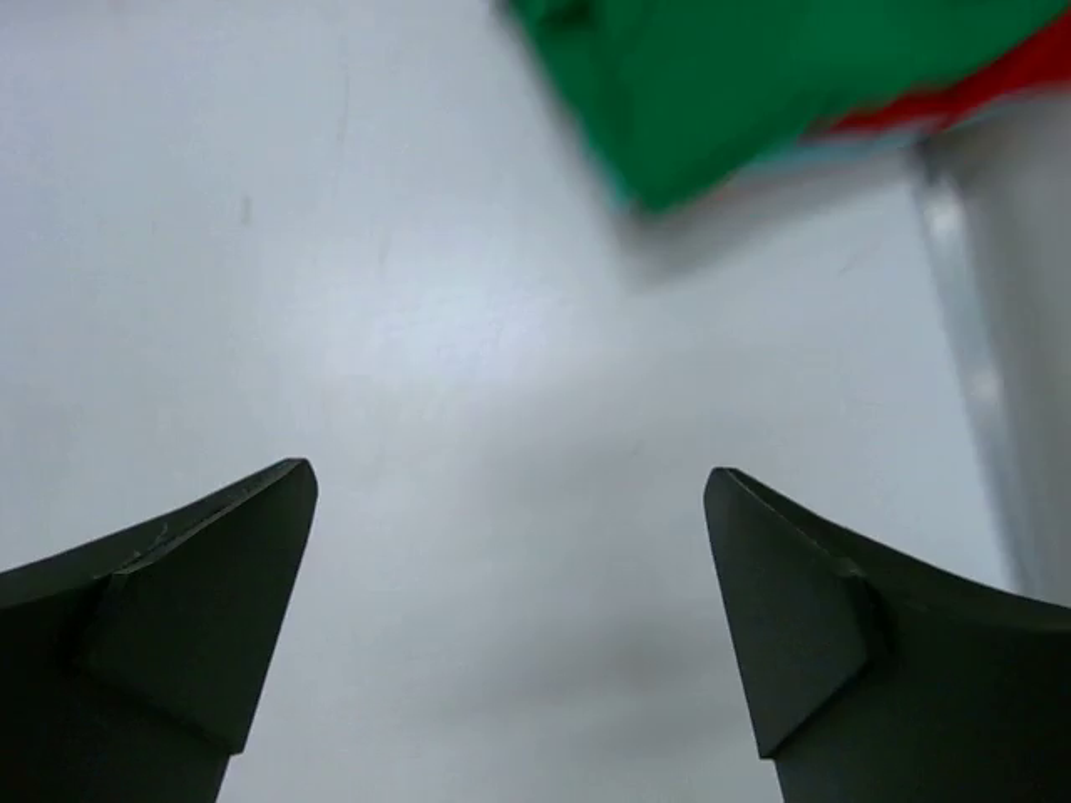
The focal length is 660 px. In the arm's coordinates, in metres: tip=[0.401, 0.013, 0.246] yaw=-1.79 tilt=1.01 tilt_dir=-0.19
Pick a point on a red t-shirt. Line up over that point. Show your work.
Red t-shirt: pixel (988, 91)
Where the gripper would land: (539, 488)
Gap right in the image ≈ 0.222 m
Gap up in the image ≈ 0.197 m
Image right, in the arm's axes = (cos(yaw), sin(yaw)) = (cos(-1.79), sin(-1.79)) = (-0.217, -0.976)
Image up, in the arm's axes = (-sin(yaw), cos(yaw)) = (0.976, -0.217)
Move = gap right × image right + gap up × image up = 0.222 × (-0.217, -0.976) + 0.197 × (0.976, -0.217) = (0.144, -0.259) m
Target = tip + move = (0.401, 0.013) + (0.144, -0.259) = (0.545, -0.246) m
Length of the move = √(0.144² + (-0.259)²) = 0.296 m
Lined up before the move (within 0.02 m)? 0.296 ≥ 0.02, so no
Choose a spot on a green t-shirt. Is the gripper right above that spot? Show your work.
Green t-shirt: pixel (753, 76)
Where the gripper would land: (539, 488)
Gap right in the image ≈ 0.102 m
Gap up in the image ≈ 0.195 m
Image right, in the arm's axes = (cos(yaw), sin(yaw)) = (cos(-1.79), sin(-1.79)) = (-0.217, -0.976)
Image up, in the arm's axes = (-sin(yaw), cos(yaw)) = (0.976, -0.217)
Move = gap right × image right + gap up × image up = 0.102 × (-0.217, -0.976) + 0.195 × (0.976, -0.217) = (0.168, -0.142) m
Target = tip + move = (0.401, 0.013) + (0.168, -0.142) = (0.569, -0.129) m
Length of the move = √(0.168² + (-0.142)²) = 0.220 m
Lined up (within 0.02 m)? 0.220 ≥ 0.02, so no
